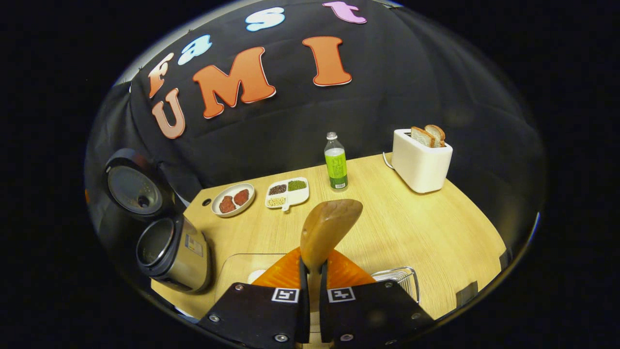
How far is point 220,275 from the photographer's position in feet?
0.92

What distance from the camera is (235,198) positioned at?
22.99 inches

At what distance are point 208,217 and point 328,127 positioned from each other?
66.4 centimetres

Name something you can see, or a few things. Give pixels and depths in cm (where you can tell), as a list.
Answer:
- open rice cooker (172, 252)
- wooden table (411, 227): 30.4 cm
- green bottle (335, 165): 45.0 cm
- toaster (420, 163): 34.3 cm

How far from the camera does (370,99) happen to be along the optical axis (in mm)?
551

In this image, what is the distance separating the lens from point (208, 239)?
416mm

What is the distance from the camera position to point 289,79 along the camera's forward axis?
503 mm

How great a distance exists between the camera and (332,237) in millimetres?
89

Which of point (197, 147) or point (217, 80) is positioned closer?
point (217, 80)

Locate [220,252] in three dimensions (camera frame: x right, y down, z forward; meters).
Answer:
(-0.266, 0.247, 0.357)

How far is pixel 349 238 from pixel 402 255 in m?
0.14

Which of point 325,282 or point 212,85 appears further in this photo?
point 212,85

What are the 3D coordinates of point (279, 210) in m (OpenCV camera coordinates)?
(-0.101, 0.116, 0.488)

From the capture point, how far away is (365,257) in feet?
0.91

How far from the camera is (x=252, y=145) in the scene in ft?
2.21

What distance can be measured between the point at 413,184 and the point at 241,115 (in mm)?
717

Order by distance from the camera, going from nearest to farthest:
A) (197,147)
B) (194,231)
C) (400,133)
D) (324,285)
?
(324,285), (194,231), (400,133), (197,147)

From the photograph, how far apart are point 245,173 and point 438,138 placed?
831 mm
